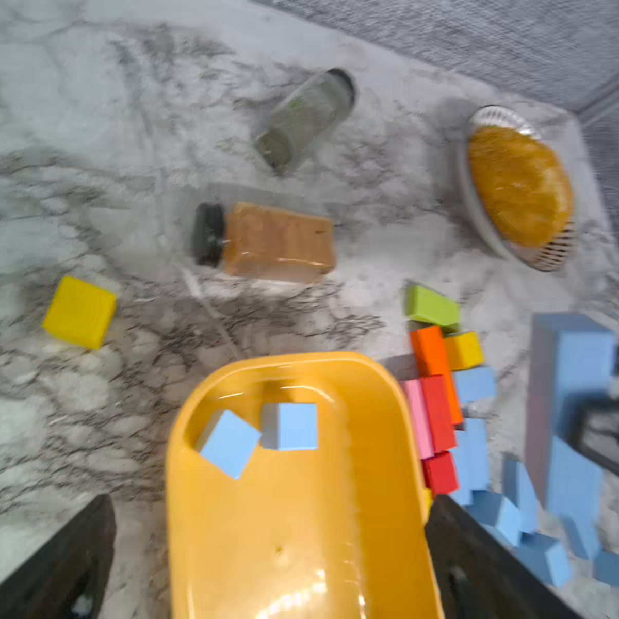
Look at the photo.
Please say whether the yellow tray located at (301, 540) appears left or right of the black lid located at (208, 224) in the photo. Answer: Right.
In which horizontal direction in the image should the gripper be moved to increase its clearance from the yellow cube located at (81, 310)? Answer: Right.
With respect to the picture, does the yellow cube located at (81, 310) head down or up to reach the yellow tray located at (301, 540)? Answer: Down.
